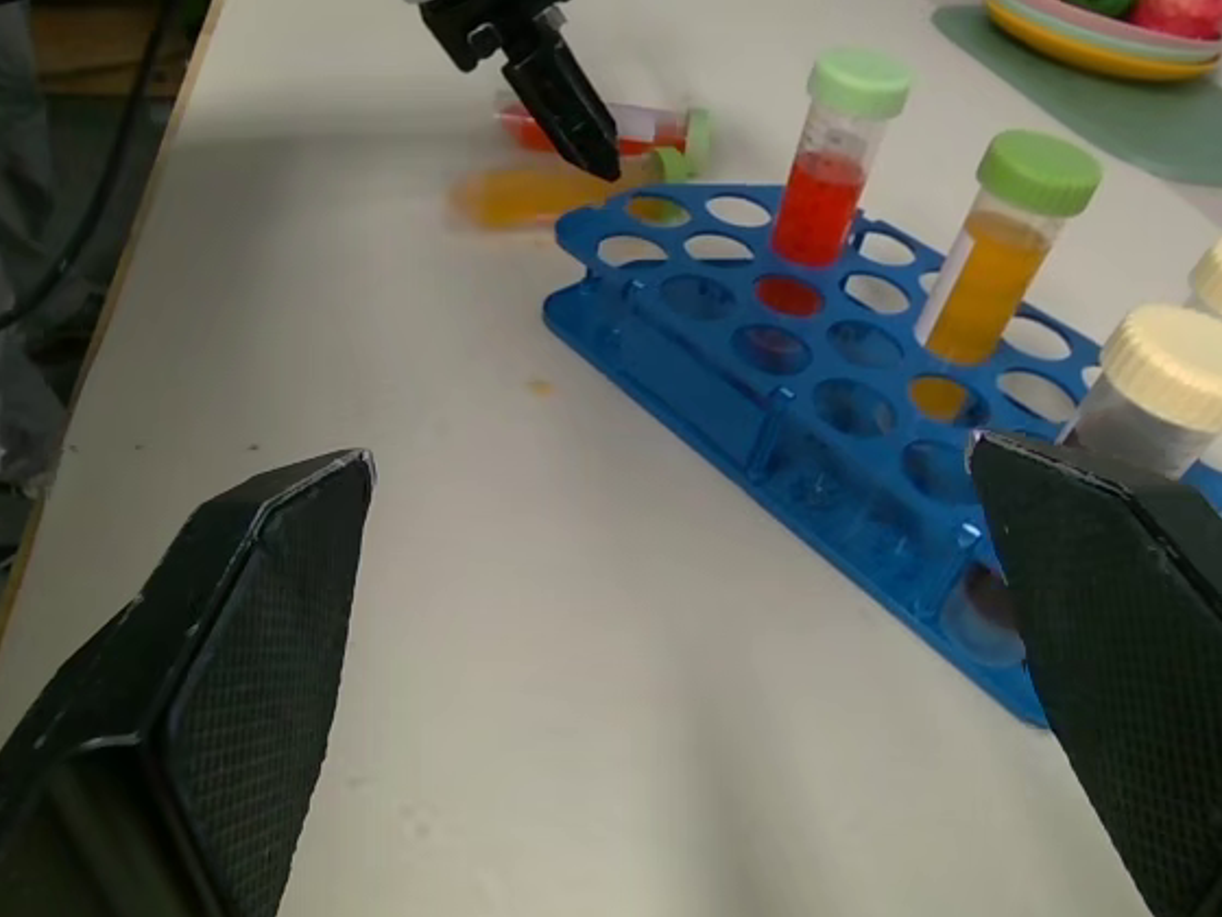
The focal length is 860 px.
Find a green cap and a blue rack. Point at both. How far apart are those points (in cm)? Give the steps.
Green cap: pixel (1035, 173), depth ≈ 24.7 cm
Blue rack: pixel (797, 405), depth ≈ 27.1 cm
Offset across the image ≈ 9.3 cm
Depth offset = 27.1 − 24.7 = 2.4 cm
Straight-line distance = √(offset across the image² + depth offset²) = √(9.3² + 2.4²) = 9.6 cm
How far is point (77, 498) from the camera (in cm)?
26.8
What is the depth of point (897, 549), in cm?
26.8
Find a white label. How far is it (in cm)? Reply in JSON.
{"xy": [963, 245], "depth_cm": 27.7}
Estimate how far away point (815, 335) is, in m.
0.300
